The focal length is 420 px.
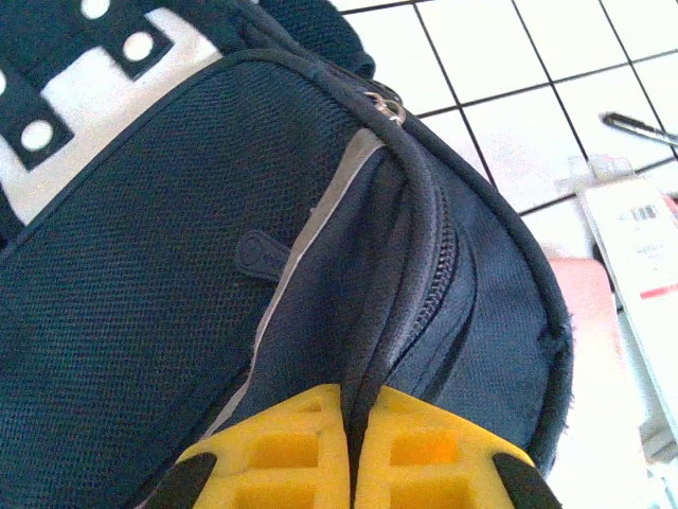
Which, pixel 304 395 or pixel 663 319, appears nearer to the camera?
pixel 304 395

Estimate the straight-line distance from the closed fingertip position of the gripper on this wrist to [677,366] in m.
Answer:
0.331

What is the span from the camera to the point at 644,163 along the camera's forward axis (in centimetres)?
37.6

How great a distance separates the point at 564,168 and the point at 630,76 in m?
0.135

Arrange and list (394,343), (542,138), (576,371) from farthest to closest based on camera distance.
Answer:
1. (542,138)
2. (576,371)
3. (394,343)

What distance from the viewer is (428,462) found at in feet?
0.233

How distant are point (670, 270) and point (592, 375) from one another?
11.7 centimetres

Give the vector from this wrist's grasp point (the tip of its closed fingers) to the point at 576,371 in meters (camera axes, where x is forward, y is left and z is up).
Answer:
(0.194, -0.165, -0.045)

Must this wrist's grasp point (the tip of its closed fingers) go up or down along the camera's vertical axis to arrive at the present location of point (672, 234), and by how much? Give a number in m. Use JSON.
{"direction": "up", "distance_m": 0.052}

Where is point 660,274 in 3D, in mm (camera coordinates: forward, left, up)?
(325, -254, -13)

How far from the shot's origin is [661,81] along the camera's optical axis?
403 mm

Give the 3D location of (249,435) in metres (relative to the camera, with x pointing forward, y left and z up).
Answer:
(0.070, 0.015, -0.030)

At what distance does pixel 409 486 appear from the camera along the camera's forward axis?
0.191ft

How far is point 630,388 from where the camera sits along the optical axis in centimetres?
29.4

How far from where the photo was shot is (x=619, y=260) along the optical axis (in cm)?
32.3

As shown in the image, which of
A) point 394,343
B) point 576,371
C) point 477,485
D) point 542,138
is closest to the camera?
point 477,485

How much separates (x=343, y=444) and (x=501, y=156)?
32.4 centimetres

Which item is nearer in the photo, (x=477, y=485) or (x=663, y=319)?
(x=477, y=485)

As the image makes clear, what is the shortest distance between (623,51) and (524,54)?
0.114 metres

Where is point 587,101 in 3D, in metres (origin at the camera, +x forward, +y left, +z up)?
(0.375, -0.226, 0.141)

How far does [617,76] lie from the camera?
39.0 centimetres

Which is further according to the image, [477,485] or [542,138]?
[542,138]

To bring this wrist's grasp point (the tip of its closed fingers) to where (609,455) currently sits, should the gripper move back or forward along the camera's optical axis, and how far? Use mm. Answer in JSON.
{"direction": "forward", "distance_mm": 186}

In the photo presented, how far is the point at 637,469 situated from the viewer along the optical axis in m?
0.282

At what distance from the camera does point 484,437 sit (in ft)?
0.228

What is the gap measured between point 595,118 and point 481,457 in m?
0.405

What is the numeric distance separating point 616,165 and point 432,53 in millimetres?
191
